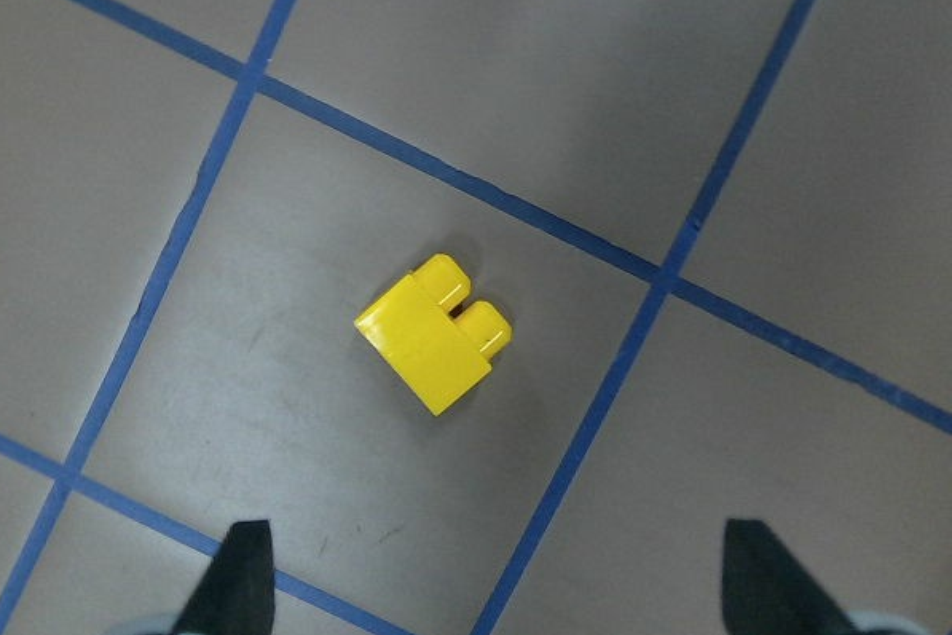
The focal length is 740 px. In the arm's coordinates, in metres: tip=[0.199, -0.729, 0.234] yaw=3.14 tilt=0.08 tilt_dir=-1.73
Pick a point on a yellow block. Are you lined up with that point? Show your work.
Yellow block: pixel (439, 351)
Where the gripper would land: (469, 369)
Error right in the picture ≈ -0.014 m
Error up in the picture ≈ 0.009 m
Picture right, in the arm's axes = (cos(yaw), sin(yaw)) = (cos(3.14), sin(3.14)) = (-1.000, 0.002)
Picture up, in the arm's axes = (-sin(yaw), cos(yaw)) = (-0.002, -1.000)
Move = error right × picture right + error up × picture up = -0.014 × (-1.000, 0.002) + 0.009 × (-0.002, -1.000) = (0.014, -0.009) m
Goal = tip + move = (0.199, -0.729) + (0.014, -0.009) = (0.213, -0.738) m
Length of the move = √(0.014² + (-0.009)²) = 0.017 m
Lined up (within 0.02 m)? 0.017 < 0.02, so yes
